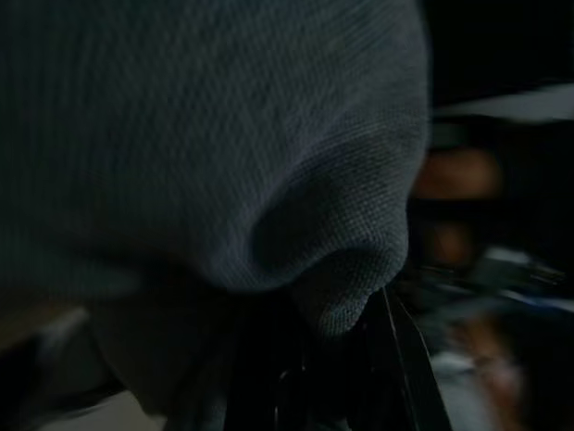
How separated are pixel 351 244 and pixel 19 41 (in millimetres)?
53

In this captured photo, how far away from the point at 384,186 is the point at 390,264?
1.5 centimetres

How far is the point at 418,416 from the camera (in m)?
0.061

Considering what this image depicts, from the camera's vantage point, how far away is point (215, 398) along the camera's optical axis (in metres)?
0.077

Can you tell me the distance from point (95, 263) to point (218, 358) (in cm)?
3.0

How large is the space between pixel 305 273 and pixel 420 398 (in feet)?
0.092

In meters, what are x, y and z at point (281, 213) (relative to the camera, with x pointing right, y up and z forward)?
(-0.001, 0.000, 0.061)

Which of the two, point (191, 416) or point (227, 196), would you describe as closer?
point (227, 196)

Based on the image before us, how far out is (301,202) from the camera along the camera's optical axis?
6.0 cm

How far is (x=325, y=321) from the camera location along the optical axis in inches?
2.73

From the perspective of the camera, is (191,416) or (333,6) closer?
(333,6)

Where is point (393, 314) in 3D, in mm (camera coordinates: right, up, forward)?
(20, -19, 73)

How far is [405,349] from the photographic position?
2.68 inches

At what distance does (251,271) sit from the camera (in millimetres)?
64

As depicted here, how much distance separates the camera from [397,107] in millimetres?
66

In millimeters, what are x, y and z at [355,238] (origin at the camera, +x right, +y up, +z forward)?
(11, -4, 61)

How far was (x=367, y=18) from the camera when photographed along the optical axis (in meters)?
0.056

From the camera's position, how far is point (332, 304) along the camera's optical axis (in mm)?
67

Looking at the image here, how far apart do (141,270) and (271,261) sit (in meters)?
0.024
